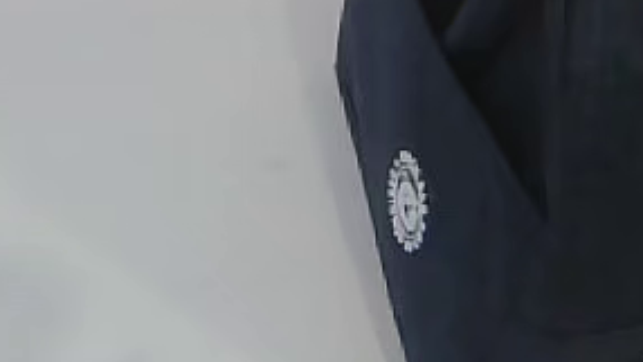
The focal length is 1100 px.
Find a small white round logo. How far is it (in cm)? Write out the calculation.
Pixel: (403, 178)
Edges: (400, 151), (414, 251)
Apparent size = sqrt((414 - 400)^2 + (251 - 151)^2) = 101 px
True size: about 3.3 cm
Depth = focal length * true size / apparent size = 1100 * 3.3 / 101 = 35.9 cm
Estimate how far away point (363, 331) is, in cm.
40.4
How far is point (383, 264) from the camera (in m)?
0.41
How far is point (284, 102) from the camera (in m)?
0.48
